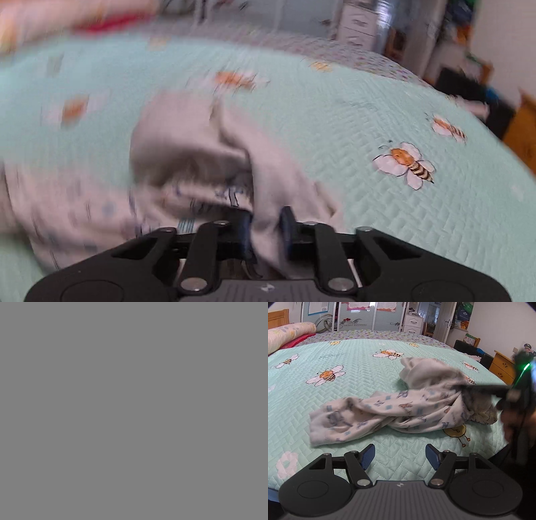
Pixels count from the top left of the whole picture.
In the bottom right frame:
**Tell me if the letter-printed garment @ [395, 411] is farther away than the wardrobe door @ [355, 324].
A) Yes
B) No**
B

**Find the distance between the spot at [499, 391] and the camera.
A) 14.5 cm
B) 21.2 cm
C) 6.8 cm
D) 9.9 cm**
A

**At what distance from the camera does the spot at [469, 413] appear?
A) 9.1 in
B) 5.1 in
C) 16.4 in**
A

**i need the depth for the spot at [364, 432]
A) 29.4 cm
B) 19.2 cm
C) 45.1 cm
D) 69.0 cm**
B

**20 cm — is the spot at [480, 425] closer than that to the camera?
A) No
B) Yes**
A

